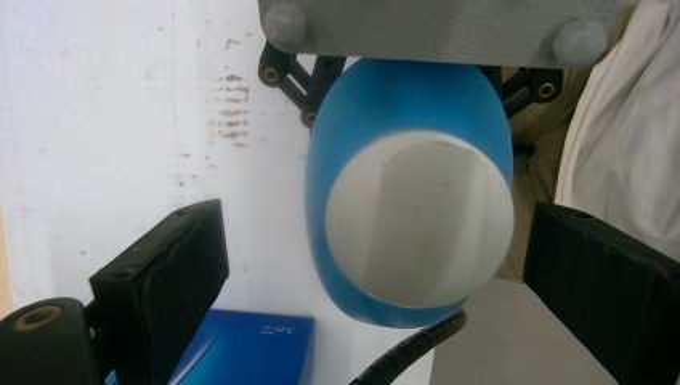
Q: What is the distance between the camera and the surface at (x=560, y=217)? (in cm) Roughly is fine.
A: Somewhere near 9 cm.
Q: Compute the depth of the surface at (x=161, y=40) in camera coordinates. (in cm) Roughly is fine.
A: The camera is 34 cm from the surface at (x=161, y=40).
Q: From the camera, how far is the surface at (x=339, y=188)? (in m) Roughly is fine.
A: About 0.09 m from the camera.
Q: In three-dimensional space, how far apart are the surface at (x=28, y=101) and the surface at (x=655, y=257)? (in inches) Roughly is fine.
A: approx 20 in
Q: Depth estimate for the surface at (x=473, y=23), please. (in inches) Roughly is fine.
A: It's roughly 3 in from the lens.
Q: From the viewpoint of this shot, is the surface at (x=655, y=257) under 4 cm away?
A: Nope
